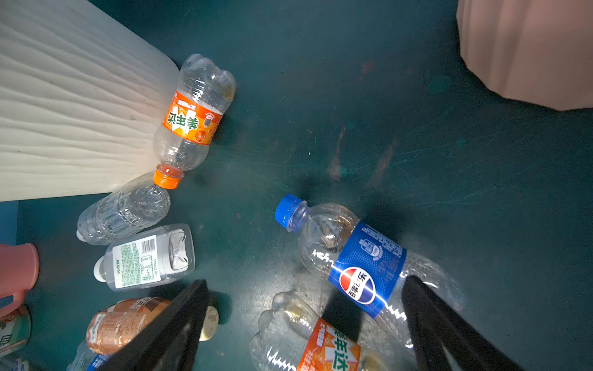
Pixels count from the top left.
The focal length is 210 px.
My fingers reach the orange label at (192, 121) once I move 11.7 cm to the left, 2.6 cm up and 17.5 cm forward.
Ignoring sideways offset, the blue-labelled bottle at (346, 253) is ahead of the fingertips along the gripper's axis by 5.4 cm.
Distance from the fingertips to the blue cap: 10.8 cm.
Compared with the fingertips, the blue-labelled bottle at (346, 253) sits off to the side by 3.9 cm to the right.
